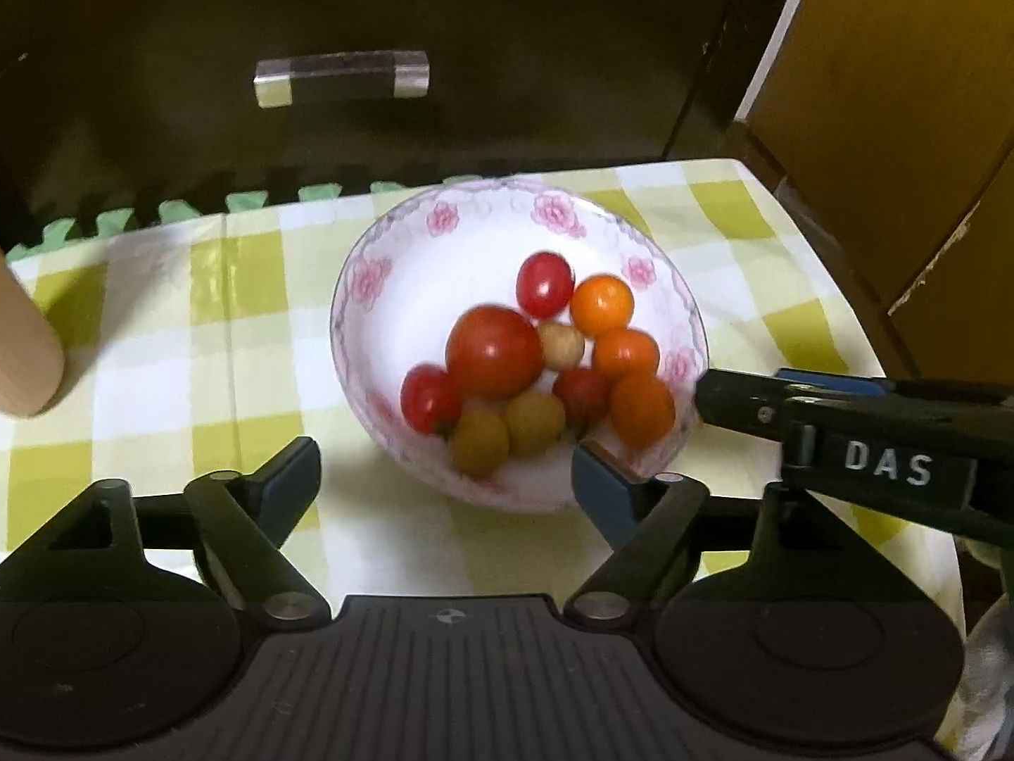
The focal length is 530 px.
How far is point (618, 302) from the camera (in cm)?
25.0
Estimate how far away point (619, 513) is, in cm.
10.8
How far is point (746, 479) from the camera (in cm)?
24.3
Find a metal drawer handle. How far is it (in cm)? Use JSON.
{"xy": [342, 78], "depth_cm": 24.6}
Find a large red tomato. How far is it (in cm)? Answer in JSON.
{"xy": [492, 349], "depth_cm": 22.4}
